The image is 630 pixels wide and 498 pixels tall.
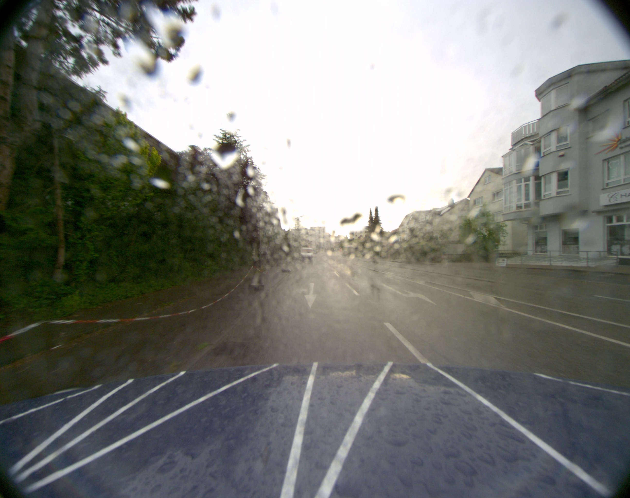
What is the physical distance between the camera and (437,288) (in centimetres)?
949

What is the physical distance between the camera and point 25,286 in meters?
5.39

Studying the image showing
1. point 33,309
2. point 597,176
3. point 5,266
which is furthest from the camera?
point 597,176

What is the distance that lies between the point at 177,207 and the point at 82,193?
241 cm

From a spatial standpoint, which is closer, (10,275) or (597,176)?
(10,275)

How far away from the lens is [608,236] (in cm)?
1303

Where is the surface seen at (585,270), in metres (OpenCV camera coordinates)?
(14.12, 1.00, 11.60)

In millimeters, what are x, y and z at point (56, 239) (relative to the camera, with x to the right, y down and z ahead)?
(-7823, -356, 6656)

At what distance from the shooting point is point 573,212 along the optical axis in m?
14.1

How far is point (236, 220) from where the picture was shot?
13885 millimetres

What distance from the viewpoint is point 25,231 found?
16.1 feet

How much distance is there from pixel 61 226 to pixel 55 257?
2.76 feet

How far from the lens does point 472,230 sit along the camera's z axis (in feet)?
82.4

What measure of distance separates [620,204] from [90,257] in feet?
79.0

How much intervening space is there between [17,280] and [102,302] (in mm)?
2112

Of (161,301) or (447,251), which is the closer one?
(161,301)

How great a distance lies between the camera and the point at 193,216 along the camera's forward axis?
894cm

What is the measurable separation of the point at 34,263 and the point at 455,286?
1486cm

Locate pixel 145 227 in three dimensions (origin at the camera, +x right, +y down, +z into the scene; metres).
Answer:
(-6.58, -0.91, 8.54)

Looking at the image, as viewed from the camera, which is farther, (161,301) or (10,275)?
(161,301)

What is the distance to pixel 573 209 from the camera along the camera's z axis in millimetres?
14105

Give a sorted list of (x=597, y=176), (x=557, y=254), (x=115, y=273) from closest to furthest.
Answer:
(x=115, y=273) → (x=597, y=176) → (x=557, y=254)

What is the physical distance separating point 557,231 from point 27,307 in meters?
26.4
